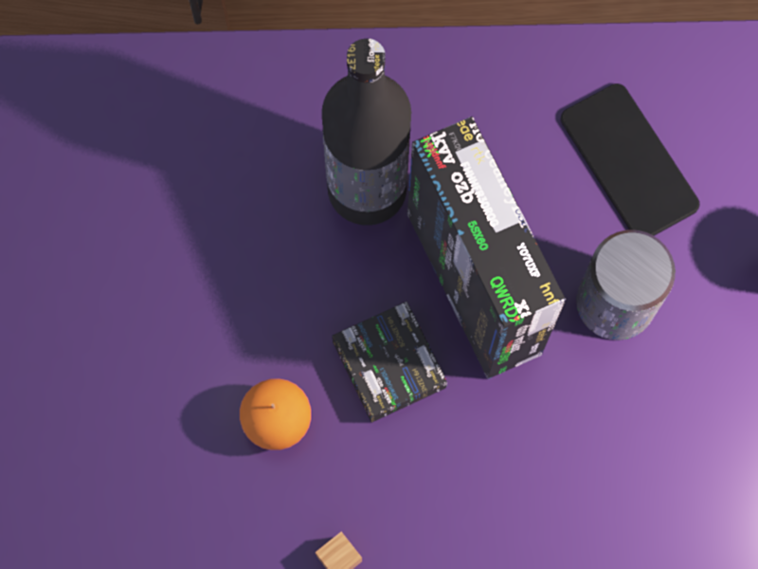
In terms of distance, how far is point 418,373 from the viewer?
1456 millimetres

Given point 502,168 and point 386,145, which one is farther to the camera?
point 502,168

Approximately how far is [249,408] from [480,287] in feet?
0.803

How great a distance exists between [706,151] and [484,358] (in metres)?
0.309

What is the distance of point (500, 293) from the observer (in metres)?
1.307

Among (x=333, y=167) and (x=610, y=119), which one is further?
(x=610, y=119)

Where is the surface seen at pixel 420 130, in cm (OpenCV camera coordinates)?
(4.0, -14.9, 155.1)

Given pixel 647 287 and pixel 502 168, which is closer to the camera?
pixel 647 287

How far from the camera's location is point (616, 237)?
1406 mm

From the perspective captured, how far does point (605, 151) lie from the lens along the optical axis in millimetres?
1537

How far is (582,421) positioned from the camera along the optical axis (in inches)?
57.96

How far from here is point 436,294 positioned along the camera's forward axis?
1.505m

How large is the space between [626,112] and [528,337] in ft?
0.952

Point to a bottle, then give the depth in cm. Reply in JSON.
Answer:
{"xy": [367, 138], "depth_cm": 133.1}

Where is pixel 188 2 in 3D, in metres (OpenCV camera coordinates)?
(-0.263, -0.388, 2.212)

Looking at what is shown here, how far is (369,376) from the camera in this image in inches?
57.28

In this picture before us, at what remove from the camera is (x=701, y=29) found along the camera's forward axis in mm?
1582

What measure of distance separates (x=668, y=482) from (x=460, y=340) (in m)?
0.229

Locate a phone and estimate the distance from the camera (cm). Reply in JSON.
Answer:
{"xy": [629, 160], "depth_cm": 153.5}
